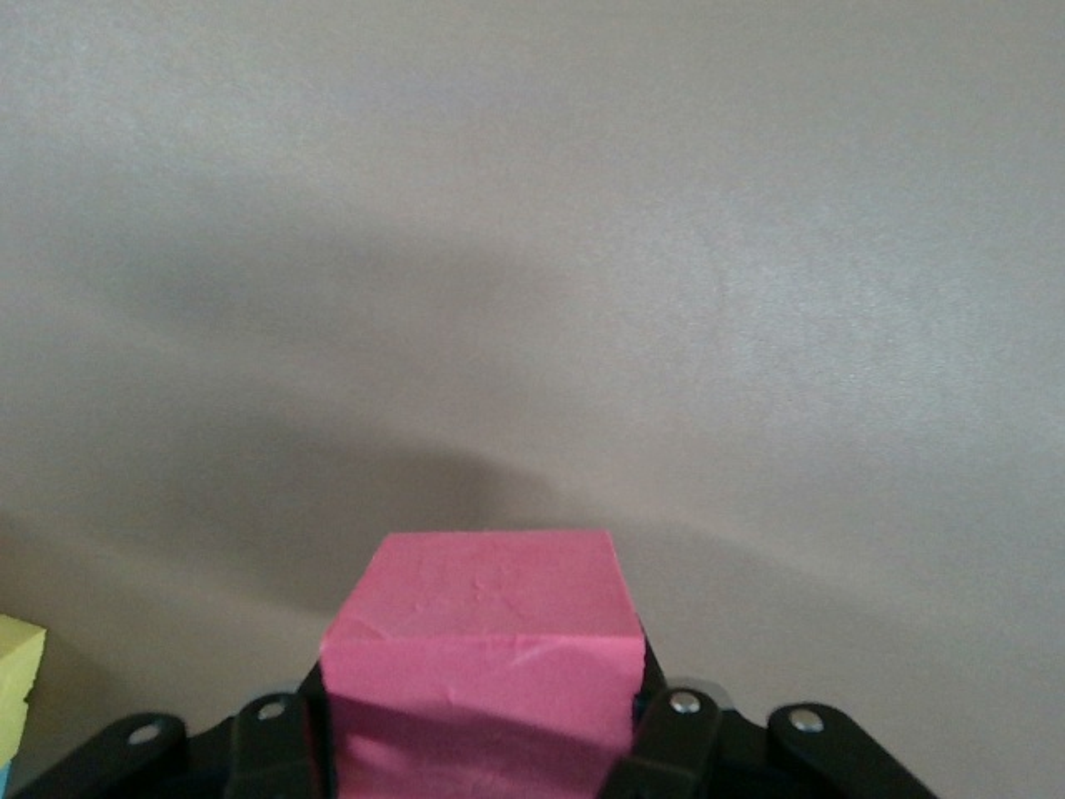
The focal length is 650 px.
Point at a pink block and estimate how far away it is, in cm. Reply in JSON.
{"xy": [483, 653], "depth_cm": 11.0}
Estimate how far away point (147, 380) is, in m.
0.223
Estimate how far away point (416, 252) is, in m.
0.214
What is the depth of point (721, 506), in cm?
22.9
